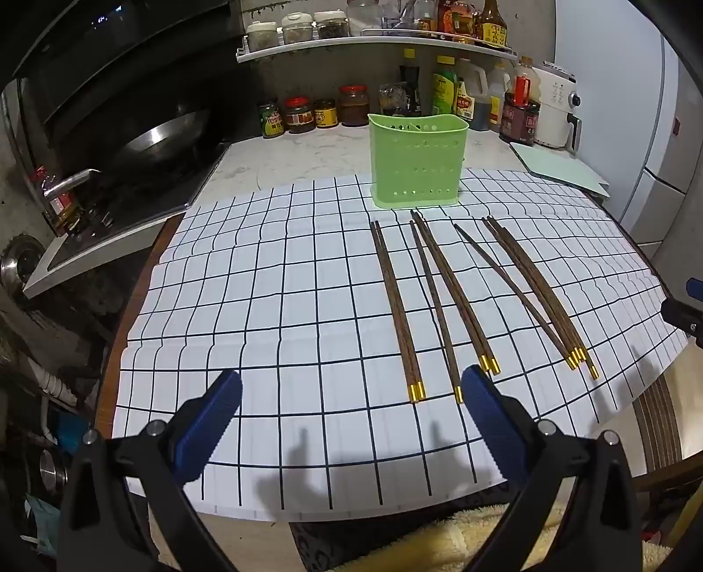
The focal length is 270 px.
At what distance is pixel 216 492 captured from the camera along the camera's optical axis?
0.557 feet

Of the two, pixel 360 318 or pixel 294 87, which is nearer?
pixel 360 318

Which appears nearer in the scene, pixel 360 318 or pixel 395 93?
pixel 360 318

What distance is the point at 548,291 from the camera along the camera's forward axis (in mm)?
273

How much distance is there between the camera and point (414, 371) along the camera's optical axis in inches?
9.18

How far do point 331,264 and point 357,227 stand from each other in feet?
0.246

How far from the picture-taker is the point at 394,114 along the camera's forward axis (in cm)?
66.1

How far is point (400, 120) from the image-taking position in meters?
0.355

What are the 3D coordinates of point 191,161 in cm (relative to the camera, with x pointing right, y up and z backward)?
(-42.8, 36.3, -57.0)

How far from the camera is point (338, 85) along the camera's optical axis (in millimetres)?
636

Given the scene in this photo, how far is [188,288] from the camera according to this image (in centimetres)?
32.1

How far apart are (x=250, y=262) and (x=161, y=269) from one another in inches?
6.54

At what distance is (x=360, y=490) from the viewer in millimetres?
174

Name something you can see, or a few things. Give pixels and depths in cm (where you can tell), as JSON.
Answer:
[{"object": "white checked cloth", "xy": [264, 308], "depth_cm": 29.2}, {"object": "green perforated utensil holder", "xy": [418, 161], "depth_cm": 33.8}, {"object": "wok", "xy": [163, 137]}]

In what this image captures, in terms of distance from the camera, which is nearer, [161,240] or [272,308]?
[272,308]

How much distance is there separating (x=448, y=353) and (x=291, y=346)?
6.01 inches

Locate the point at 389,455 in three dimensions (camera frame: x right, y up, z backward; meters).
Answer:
(0.032, -0.129, -0.192)
